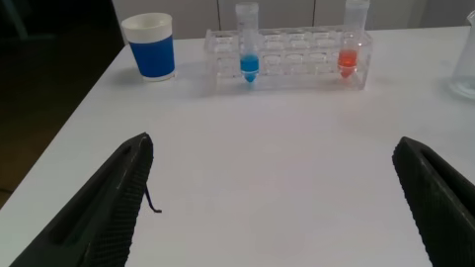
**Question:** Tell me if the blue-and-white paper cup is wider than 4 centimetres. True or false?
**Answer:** true

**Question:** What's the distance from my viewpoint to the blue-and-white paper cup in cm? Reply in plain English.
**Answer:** The picture puts the blue-and-white paper cup at a depth of 47.1 centimetres.

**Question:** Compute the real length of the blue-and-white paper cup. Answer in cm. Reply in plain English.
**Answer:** Physically, the blue-and-white paper cup is about 10.5 centimetres in length.

